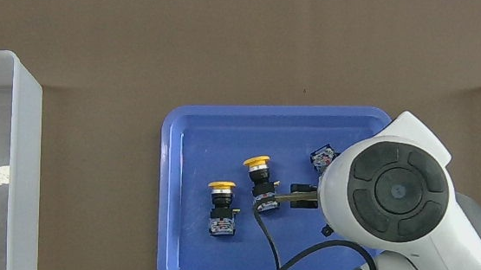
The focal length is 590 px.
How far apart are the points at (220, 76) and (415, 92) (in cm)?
29.7
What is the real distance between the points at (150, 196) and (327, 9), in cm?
39.5
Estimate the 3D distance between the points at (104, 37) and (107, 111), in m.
0.12
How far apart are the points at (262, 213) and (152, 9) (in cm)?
36.6
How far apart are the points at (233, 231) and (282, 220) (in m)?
0.07
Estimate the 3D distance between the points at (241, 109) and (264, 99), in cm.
4.7
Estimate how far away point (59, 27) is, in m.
0.91
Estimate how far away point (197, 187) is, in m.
0.88
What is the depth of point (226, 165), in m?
0.89
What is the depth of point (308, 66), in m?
0.91
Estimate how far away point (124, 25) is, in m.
0.92
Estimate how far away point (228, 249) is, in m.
0.86
